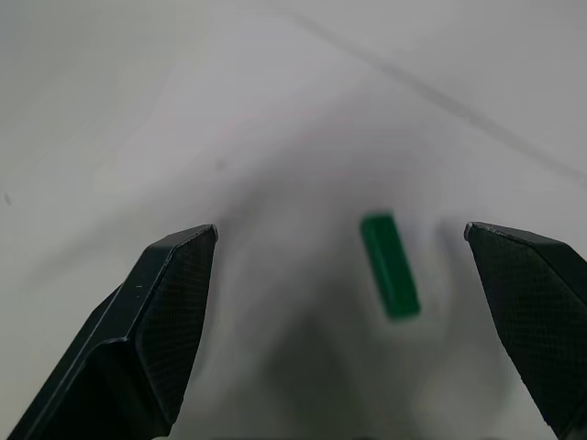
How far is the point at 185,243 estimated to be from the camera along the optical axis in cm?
7.9

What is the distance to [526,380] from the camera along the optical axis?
7.5 cm

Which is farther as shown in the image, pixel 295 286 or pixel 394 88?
pixel 394 88

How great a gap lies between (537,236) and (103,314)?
9.1cm

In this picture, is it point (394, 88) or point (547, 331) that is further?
point (394, 88)

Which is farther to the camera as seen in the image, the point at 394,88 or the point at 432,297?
the point at 394,88

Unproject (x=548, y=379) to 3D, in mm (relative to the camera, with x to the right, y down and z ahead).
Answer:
(49, 30, 67)

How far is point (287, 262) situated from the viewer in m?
0.114

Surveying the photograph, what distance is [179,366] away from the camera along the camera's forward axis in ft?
0.234

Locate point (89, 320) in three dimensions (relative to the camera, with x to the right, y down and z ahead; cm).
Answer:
(-3.4, 1.7, 6.1)

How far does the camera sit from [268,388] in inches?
3.81

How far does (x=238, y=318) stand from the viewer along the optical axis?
0.341 feet

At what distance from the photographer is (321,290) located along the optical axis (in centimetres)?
11.0

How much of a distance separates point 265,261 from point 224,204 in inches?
0.99

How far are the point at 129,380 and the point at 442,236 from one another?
3.89 inches

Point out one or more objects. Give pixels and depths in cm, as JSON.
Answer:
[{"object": "cap", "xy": [389, 265], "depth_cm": 11.4}]

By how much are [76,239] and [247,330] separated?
0.197 feet

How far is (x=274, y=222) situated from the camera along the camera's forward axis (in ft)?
0.394
